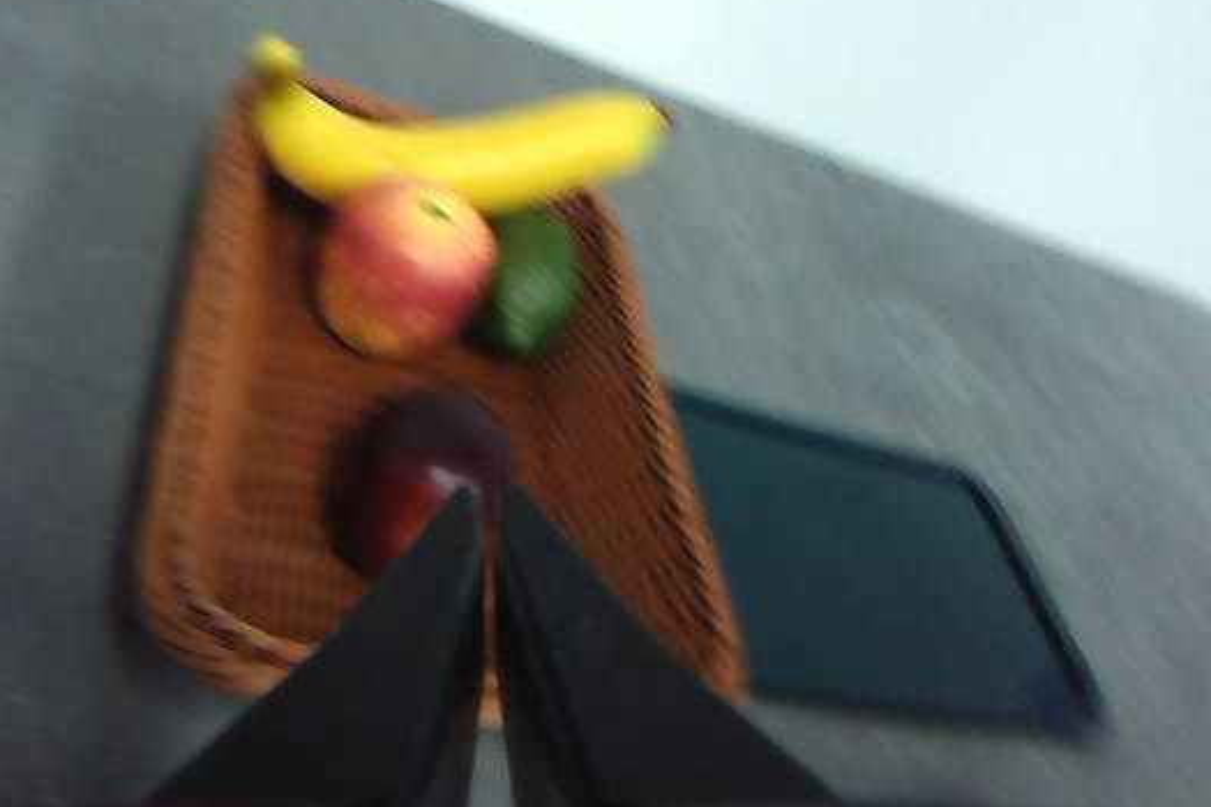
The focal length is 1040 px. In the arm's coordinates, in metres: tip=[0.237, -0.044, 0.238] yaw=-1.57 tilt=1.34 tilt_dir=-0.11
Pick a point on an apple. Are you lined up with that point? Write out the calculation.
Apple: pixel (409, 252)
Spot straight below the gripper: below the image
Error right in the image ≈ 0.027 m
Error up in the image ≈ 0.248 m
Image right, in the arm's axes = (cos(yaw), sin(yaw)) = (cos(-1.57), sin(-1.57)) = (0.001, -1.000)
Image up, in the arm's axes = (-sin(yaw), cos(yaw)) = (1.000, 0.001)
Move = error right × image right + error up × image up = 0.027 × (0.001, -1.000) + 0.248 × (1.000, 0.001) = (0.248, -0.027) m
New position = tip + move = (0.237, -0.044) + (0.248, -0.027) = (0.485, -0.071) m
Length of the move = √(0.248² + (-0.027)²) = 0.249 m
Lined up (within 0.02 m)? 0.249 ≥ 0.02, so no
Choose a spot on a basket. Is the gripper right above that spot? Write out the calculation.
Basket: pixel (245, 586)
Spot straight below the gripper: below the image
Error right in the image ≈ 0.007 m
Error up in the image ≈ 0.136 m
Image right, in the arm's axes = (cos(yaw), sin(yaw)) = (cos(-1.57), sin(-1.57)) = (0.001, -1.000)
Image up, in the arm's axes = (-sin(yaw), cos(yaw)) = (1.000, 0.001)
Move = error right × image right + error up × image up = 0.007 × (0.001, -1.000) + 0.136 × (1.000, 0.001) = (0.136, -0.007) m
New position = tip + move = (0.237, -0.044) + (0.136, -0.007) = (0.373, -0.051) m
Length of the move = √(0.136² + (-0.007)²) = 0.136 m
Lined up (within 0.02 m)? 0.136 ≥ 0.02, so no
